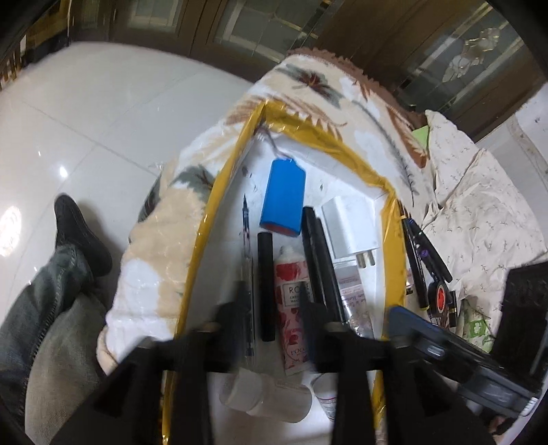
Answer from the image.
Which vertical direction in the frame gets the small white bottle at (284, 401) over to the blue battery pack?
up

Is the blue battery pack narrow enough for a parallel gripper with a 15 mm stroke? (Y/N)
N

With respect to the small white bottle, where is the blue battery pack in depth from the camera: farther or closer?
farther

